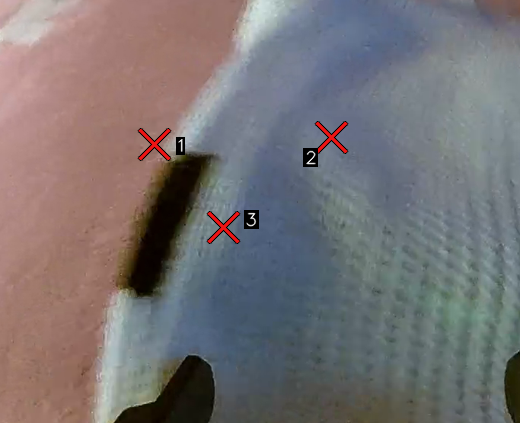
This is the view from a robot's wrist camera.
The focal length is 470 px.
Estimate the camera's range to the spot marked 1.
0.230m
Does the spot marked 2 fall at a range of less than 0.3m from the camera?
yes
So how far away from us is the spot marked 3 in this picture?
0.140m
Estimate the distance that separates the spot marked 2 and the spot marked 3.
0.050m
